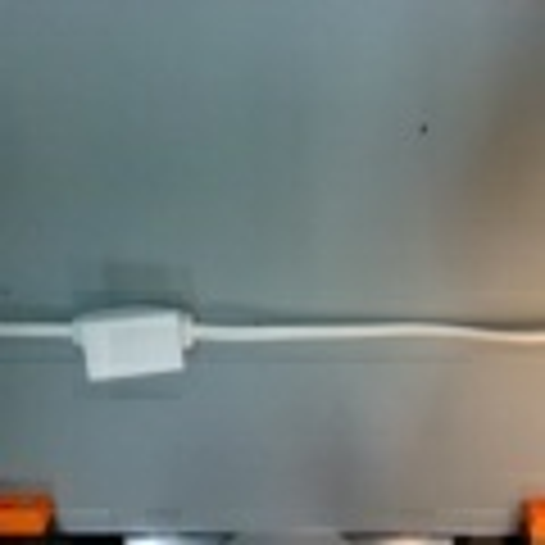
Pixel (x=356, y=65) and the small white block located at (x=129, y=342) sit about 16 centimeters from each other.
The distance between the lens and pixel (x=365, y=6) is 29 centimeters.
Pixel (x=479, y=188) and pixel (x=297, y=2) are 12 centimeters apart.
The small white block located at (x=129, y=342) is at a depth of 32 centimeters.
